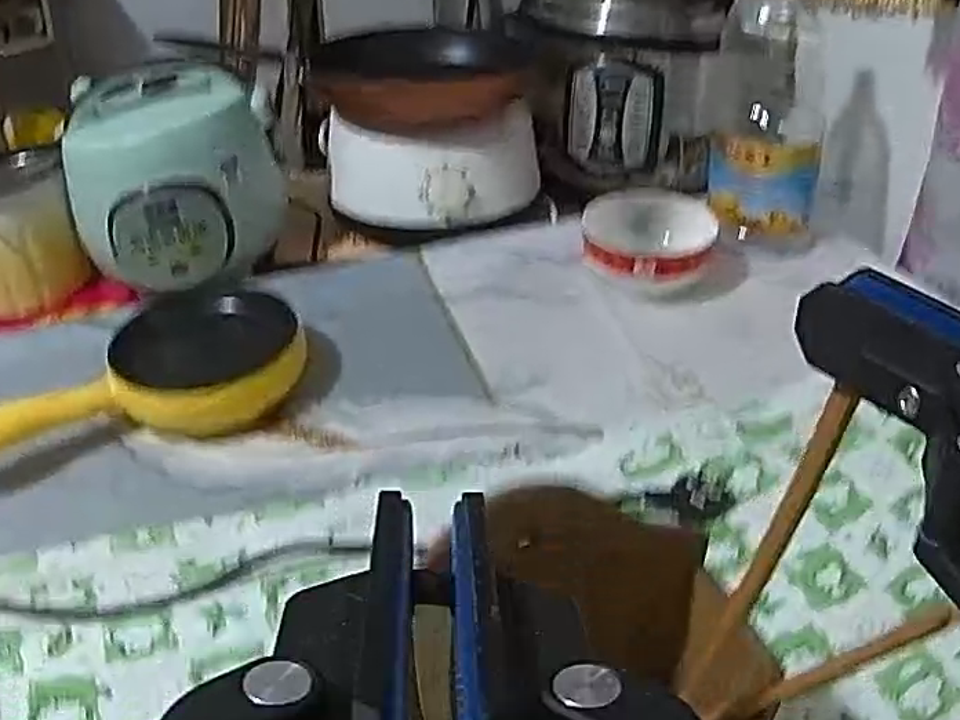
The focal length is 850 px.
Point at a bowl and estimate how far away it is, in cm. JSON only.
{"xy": [653, 242], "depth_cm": 69.8}
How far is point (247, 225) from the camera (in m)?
0.78
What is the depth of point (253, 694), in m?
0.08
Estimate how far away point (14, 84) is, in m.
1.78
